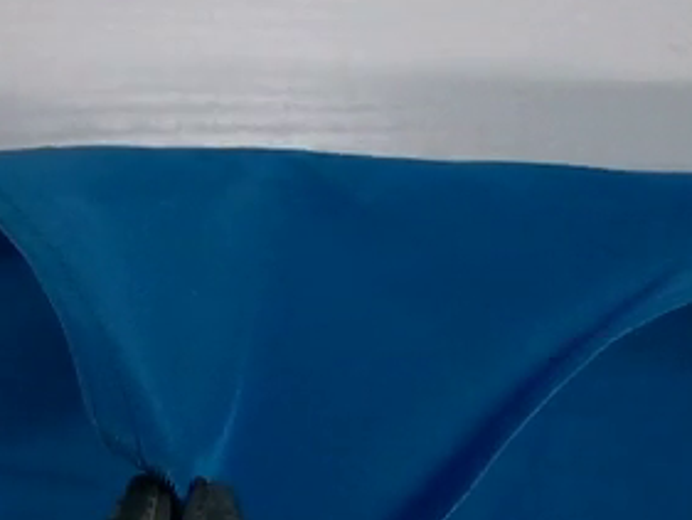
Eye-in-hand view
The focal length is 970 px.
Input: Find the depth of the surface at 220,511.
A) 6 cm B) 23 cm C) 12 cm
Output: C
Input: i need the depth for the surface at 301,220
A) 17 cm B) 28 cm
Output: B
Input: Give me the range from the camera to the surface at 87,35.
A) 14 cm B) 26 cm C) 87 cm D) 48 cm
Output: B
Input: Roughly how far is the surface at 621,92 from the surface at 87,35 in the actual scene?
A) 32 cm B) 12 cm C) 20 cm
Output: C
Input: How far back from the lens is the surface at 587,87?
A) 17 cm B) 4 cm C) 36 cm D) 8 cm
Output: C
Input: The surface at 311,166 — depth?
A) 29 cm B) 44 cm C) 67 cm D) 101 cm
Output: A
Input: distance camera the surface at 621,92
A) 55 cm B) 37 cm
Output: B
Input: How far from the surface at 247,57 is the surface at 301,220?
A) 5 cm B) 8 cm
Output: A
